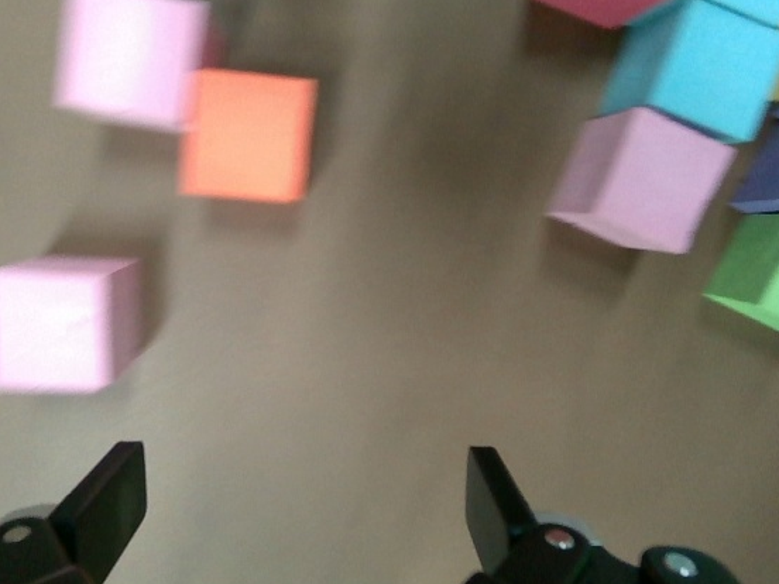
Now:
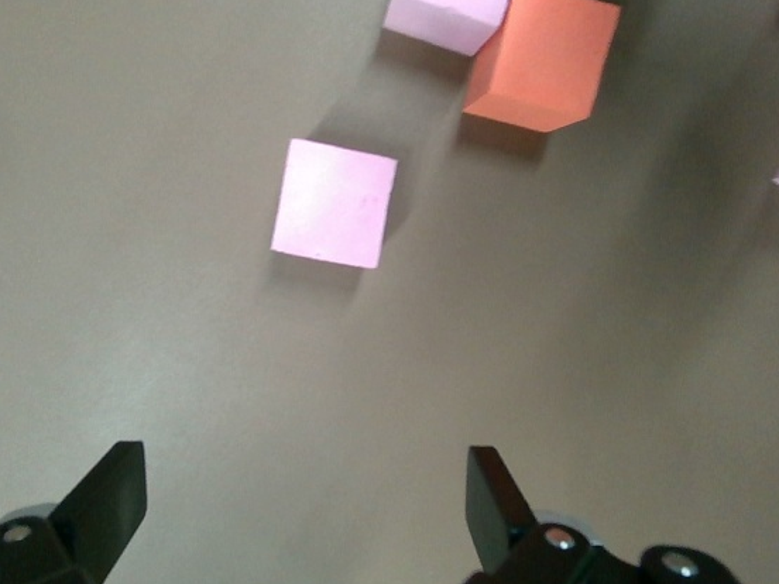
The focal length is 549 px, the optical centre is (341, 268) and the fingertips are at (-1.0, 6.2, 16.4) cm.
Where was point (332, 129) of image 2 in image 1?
[69, 234]
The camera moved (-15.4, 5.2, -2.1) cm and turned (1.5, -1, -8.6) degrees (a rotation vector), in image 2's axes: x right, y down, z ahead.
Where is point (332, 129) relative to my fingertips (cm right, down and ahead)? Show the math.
Same point in image 1: (69, 234)
Lens distortion: small
With the camera's turn undone = (69, 234) rotated by (-1.5, 1, 8.6) degrees = (88, 209)
Shift in x = 88 - 332 = -244 px
Pixels from centre = 88 - 341 = -253 px
Depth = (focal length * move right - pixels from centre * move ahead) / shift = (549 * (-15.4) - (-253) * (-2.1)) / (-244) = (-8454.6 - 531.3) / (-244) = -8985.9 / (-244) = 36.8 cm
Right of the camera = (x - centre x) * depth / focal length = (332 - 341) * 36.8 / 549 = -0.6 cm
Down from the camera = (y - centre y) * depth / focal length = (129 - 268) * 36.8 / 549 = -9.3 cm
Offset = (right, down, depth) - fingertips = (-0.6, -9.3, 36.8) - (-1.0, 6.2, 16.4) = (0.4, -15.5, 20.4) cm
Is that point where the fingertips would close? no
